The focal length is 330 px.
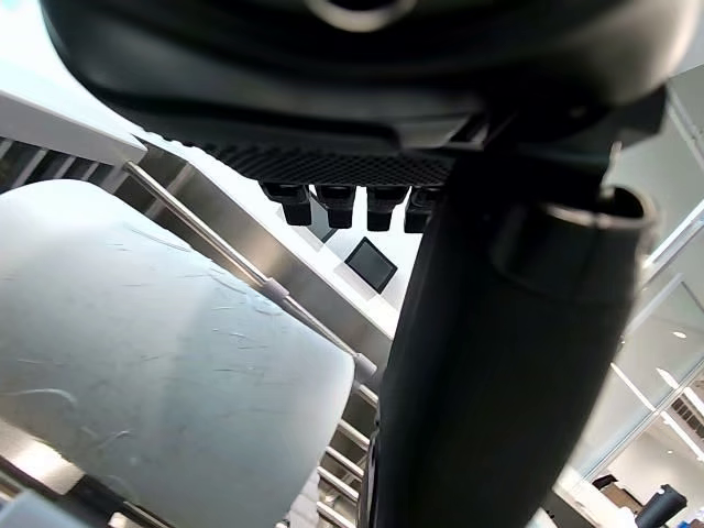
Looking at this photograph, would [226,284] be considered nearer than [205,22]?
No

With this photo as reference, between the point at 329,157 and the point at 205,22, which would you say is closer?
the point at 205,22

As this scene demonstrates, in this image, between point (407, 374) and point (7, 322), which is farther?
point (7, 322)

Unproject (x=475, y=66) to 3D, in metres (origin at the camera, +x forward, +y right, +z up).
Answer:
(0.040, 0.013, 0.026)

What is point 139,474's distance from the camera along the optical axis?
0.280 feet

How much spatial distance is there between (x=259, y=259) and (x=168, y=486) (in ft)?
0.864

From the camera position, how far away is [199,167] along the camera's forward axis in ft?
1.026

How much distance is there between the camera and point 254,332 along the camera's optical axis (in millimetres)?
115

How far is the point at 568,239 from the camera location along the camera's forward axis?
0.044 m

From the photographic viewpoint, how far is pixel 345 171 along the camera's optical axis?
2.80 inches

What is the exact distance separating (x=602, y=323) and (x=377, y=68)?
0.151 ft

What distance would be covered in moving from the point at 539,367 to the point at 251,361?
0.087 meters

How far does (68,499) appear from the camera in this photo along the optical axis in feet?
0.301

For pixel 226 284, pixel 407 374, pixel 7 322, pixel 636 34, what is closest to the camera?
pixel 636 34

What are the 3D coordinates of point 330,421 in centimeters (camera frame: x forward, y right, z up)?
(11.2, -1.3, -4.7)

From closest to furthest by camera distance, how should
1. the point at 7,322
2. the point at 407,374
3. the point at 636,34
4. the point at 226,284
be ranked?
the point at 636,34 → the point at 407,374 → the point at 7,322 → the point at 226,284

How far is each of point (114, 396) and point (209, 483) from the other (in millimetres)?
34

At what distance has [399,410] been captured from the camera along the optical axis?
63mm

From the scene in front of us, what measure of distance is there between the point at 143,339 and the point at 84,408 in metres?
0.021

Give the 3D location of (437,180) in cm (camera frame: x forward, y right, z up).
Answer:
(7.2, 1.5, 2.2)

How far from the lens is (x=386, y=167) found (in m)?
0.067

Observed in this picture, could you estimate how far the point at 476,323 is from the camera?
50 millimetres

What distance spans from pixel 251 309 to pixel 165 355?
0.032 m
